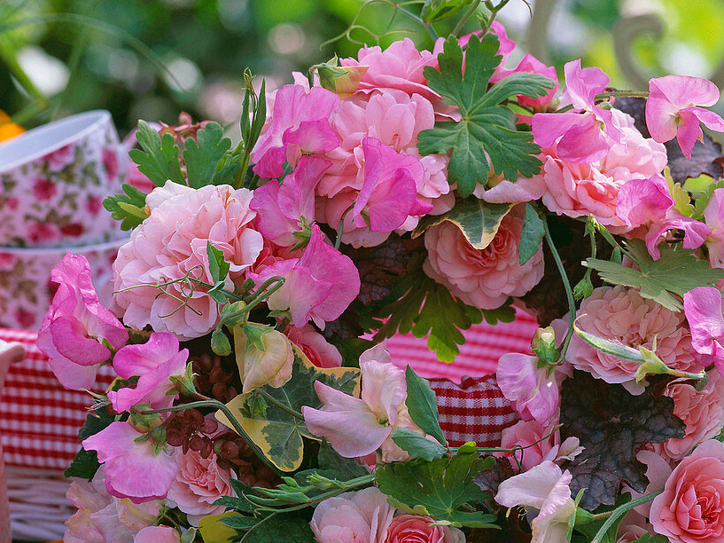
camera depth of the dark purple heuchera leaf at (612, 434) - 65.3 centimetres
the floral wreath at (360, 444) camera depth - 61.8 centimetres
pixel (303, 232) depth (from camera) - 63.3 centimetres
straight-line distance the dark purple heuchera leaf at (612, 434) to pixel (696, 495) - 4.2 centimetres
